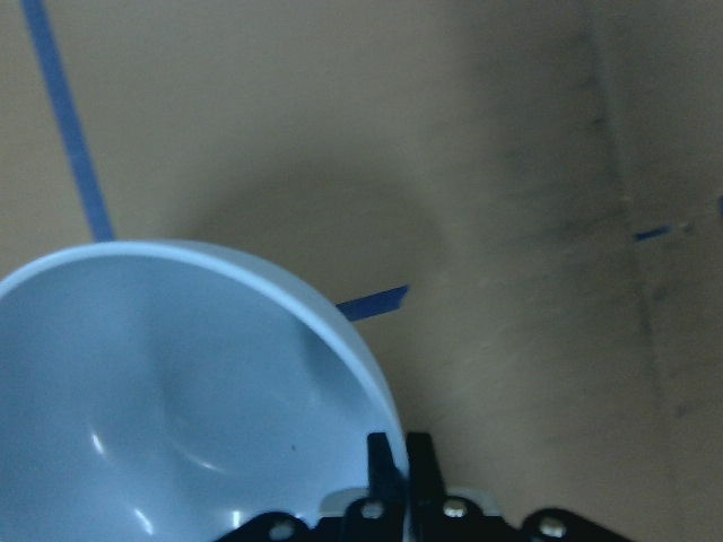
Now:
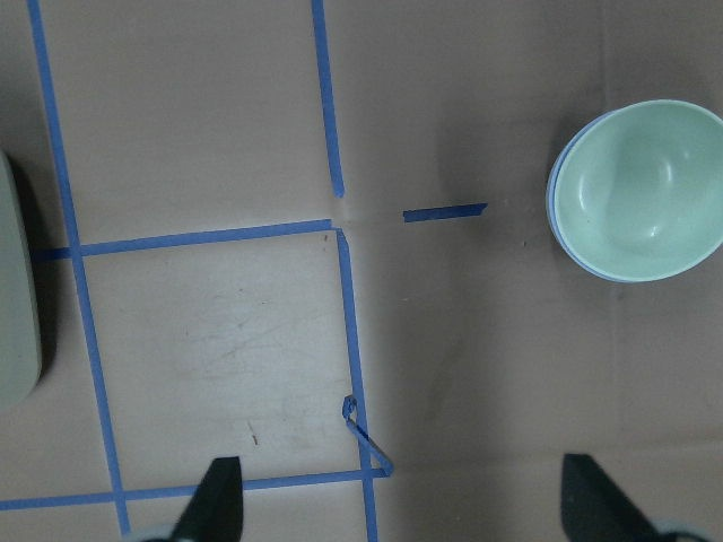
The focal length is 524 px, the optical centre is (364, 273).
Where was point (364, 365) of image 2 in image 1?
out of view
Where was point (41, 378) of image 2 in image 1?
out of view
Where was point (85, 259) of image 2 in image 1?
out of view
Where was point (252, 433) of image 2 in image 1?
out of view
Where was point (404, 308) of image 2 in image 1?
hidden
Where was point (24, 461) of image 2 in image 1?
out of view
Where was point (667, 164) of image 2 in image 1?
out of view
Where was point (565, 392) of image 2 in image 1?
out of view
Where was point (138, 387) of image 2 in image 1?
out of view
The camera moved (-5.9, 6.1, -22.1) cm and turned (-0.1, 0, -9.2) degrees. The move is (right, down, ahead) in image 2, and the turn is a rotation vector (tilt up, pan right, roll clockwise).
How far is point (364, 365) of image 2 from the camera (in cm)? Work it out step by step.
Match in image 1: out of view, so can't triangulate
Depth ≈ 47.7 cm
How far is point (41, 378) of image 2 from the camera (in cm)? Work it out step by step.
Match in image 1: out of view, so can't triangulate
Depth ≈ 48.1 cm
